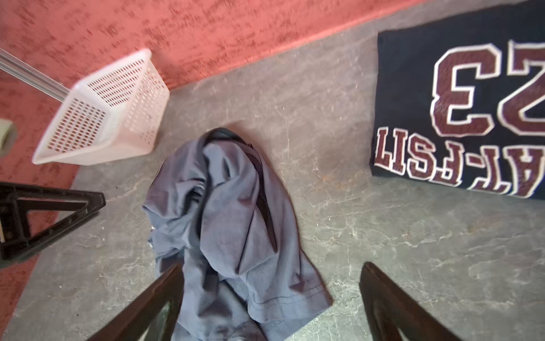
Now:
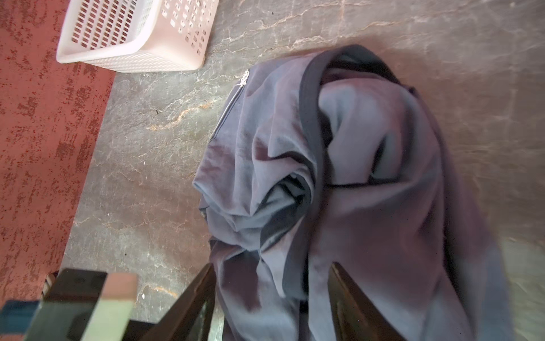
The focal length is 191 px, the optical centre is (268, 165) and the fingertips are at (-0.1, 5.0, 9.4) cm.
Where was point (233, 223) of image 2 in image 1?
[168, 229]
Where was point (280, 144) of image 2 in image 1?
[188, 176]
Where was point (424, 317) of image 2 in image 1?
[247, 230]
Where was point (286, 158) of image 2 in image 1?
[192, 180]
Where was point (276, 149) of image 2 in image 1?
[187, 176]
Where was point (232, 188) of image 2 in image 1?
[167, 208]
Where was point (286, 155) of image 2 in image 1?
[192, 179]
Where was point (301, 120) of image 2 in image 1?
[197, 160]
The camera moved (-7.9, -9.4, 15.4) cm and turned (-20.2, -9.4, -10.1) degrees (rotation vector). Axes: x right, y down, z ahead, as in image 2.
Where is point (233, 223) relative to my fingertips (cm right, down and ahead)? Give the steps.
In image 1: (168, 229)
Lens distortion: small
Without the rotation = (168, 229) rotated by (20.2, 9.4, 10.1) degrees = (205, 144)
Shift in y = 144 - 223 = -79 px
Pixels from centre = 144 - 165 = -21 px
Depth = (focal length * move down - pixels from centre * move ahead) / shift = (191 * (-9.4) - (-21) * 15.4) / (-79) = (-1795.4 - (-323.4)) / (-79) = -1472 / (-79) = 18.6 cm
Right of the camera ~ -3.5 cm
Down from the camera ~ 5.3 cm
From the fingertips = (right, down, depth) - fingertips = (-3.5, 5.3, 18.6) - (-0.1, 5.0, 9.4) = (-3.4, 0.3, 9.2) cm
Is that point where the fingertips would close? no
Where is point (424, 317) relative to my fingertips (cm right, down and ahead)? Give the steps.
In image 1: (247, 230)
Lens distortion: small
Without the rotation = (247, 230) rotated by (20.2, 9.4, 10.1) degrees = (274, 159)
Shift in y = 159 - 317 = -158 px
Pixels from centre = 159 - 165 = -6 px
Depth = (focal length * move down - pixels from centre * move ahead) / shift = (191 * (-9.4) - (-6) * 15.4) / (-158) = (-1795.4 - (-92.4)) / (-158) = -1703 / (-158) = 10.8 cm
Right of the camera ~ 8.9 cm
Down from the camera ~ 8.0 cm
From the fingertips = (right, down, depth) - fingertips = (8.9, 8.0, 10.8) - (-0.1, 5.0, 9.4) = (9.0, 3.0, 1.4) cm
Is that point where the fingertips would close? no
